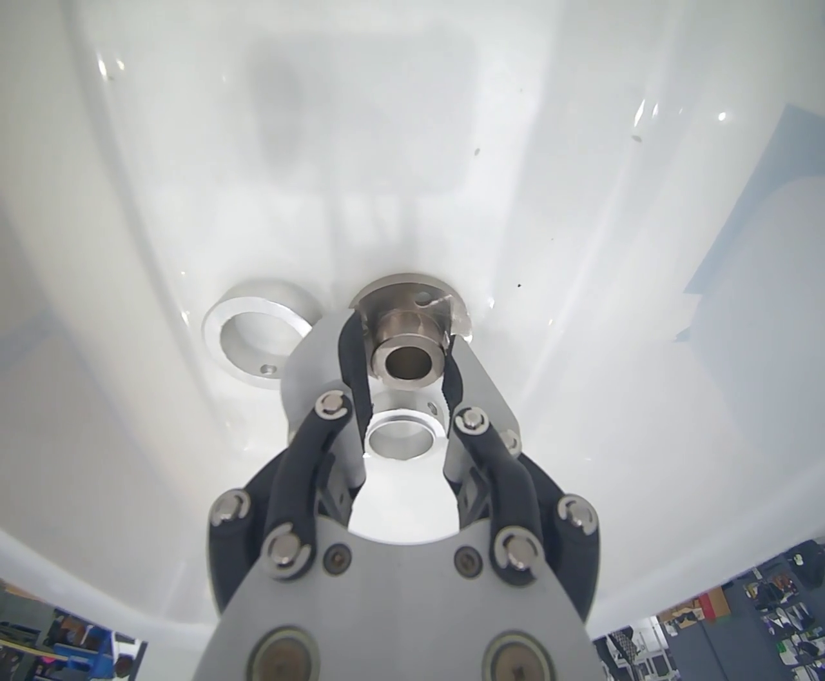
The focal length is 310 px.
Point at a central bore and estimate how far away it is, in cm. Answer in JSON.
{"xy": [408, 362], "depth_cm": 12.9}
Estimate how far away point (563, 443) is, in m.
0.193
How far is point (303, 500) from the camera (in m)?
0.069
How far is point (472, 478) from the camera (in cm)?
8.1
